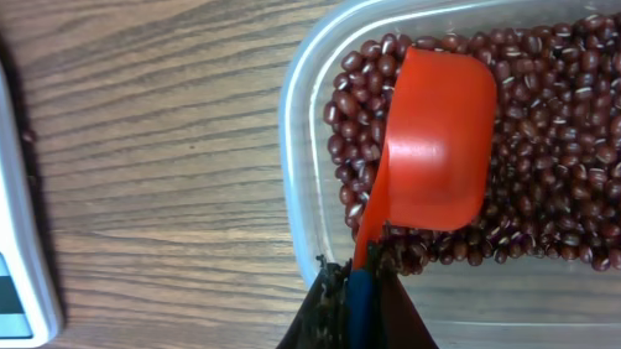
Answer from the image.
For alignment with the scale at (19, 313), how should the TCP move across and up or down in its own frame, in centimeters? Left by 20cm, down by 11cm.
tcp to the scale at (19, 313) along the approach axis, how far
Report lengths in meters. 0.09m.
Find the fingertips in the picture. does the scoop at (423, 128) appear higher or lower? Higher.
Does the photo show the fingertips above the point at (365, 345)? Yep.
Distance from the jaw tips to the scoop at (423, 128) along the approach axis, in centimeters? 3cm.
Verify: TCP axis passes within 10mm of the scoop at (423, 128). Nope.
